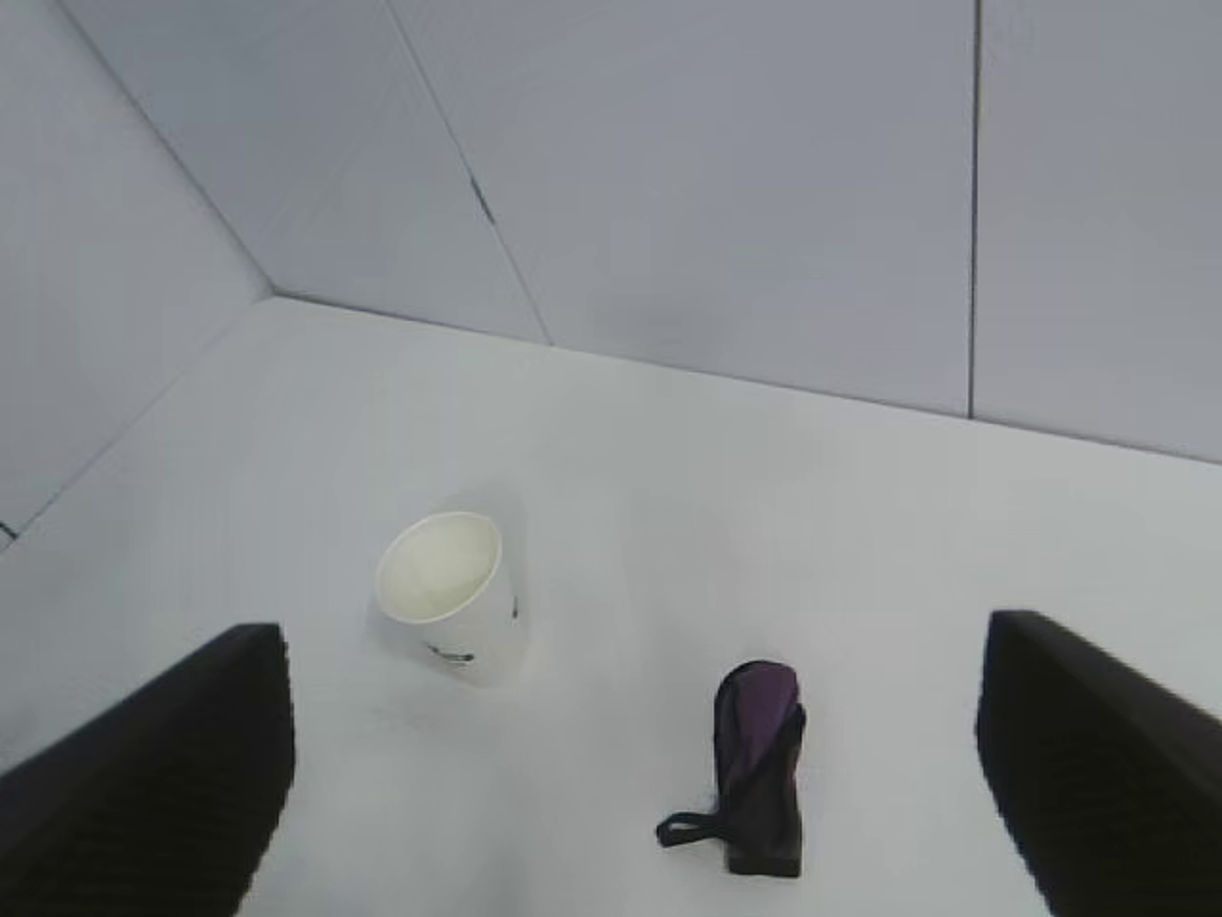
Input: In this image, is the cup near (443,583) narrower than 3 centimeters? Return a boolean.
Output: False
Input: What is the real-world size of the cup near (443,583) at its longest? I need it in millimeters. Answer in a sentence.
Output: The estimated length of the cup near (443,583) is 117 millimeters.
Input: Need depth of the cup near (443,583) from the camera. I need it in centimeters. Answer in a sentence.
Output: The distance between the lens and the cup near (443,583) is 66.3 centimeters.
